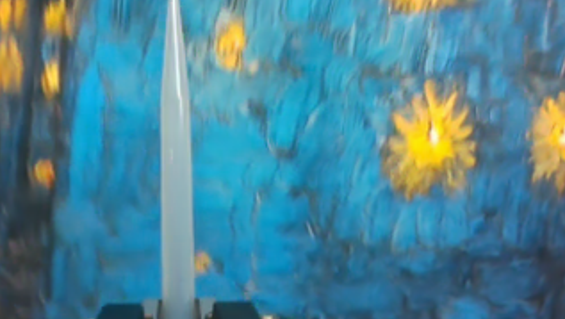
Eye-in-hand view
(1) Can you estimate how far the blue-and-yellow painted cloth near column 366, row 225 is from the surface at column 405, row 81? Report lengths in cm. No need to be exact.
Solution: ~8 centimeters
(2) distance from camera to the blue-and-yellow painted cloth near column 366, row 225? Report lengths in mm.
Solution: ~463 millimeters
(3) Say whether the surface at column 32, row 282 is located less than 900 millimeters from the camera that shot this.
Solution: yes
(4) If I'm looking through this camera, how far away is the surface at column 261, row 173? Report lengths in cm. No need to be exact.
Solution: ~45 centimeters
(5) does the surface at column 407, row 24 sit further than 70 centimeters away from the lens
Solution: no
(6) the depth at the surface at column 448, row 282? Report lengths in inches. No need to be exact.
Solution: ~19 inches
